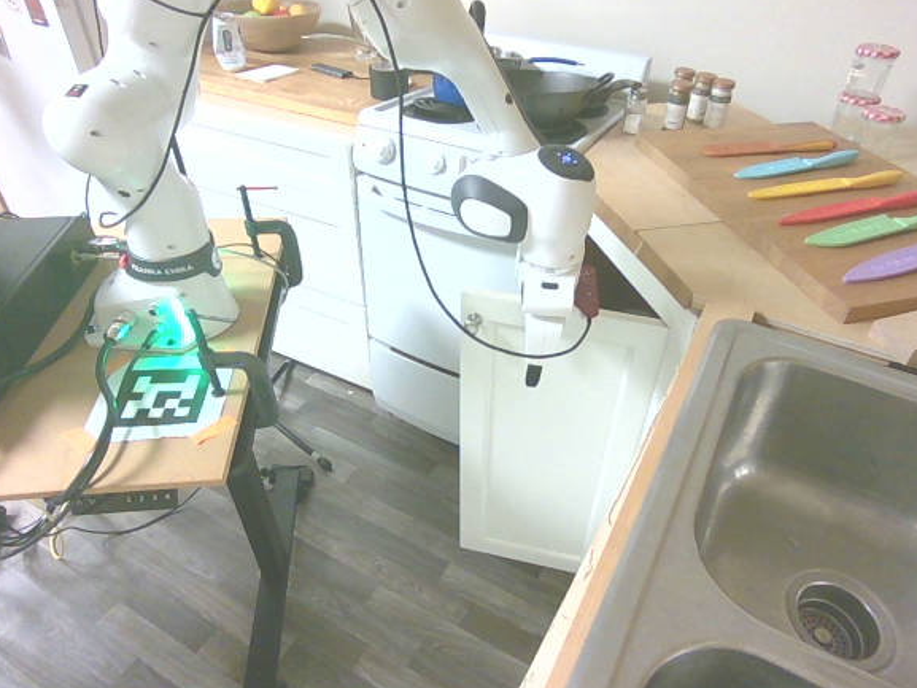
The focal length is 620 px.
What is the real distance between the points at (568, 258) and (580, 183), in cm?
10.1
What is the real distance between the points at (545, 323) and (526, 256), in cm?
8.8
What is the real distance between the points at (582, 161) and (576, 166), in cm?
1.6
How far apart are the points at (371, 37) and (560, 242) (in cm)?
31.2
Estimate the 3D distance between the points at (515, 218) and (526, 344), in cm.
16.2
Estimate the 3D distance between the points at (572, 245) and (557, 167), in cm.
10.5
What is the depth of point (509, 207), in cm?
73.9
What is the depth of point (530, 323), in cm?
78.8
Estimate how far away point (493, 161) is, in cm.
76.3
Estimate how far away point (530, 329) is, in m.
0.79
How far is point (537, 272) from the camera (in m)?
0.79
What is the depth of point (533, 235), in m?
0.77
